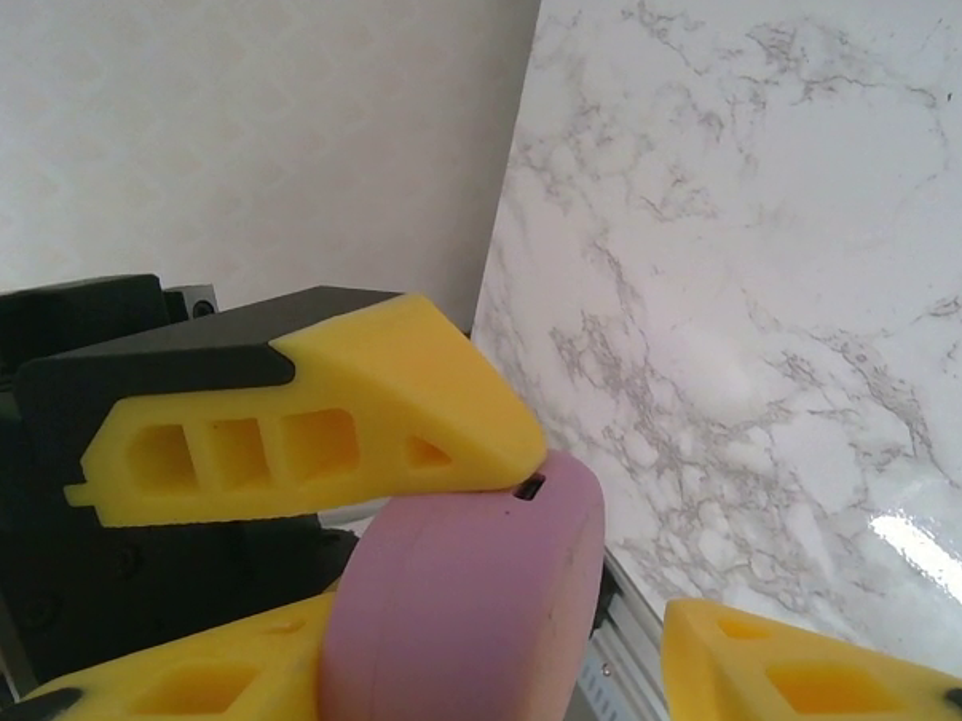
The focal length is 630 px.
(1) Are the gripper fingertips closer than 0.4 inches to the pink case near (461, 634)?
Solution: No.
